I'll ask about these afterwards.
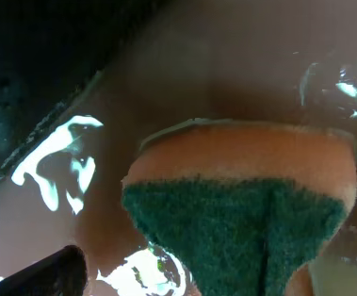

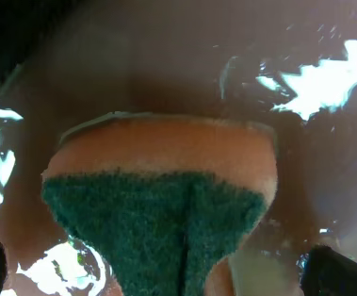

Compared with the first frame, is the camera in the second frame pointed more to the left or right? right
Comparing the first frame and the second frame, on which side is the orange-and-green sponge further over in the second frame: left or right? left
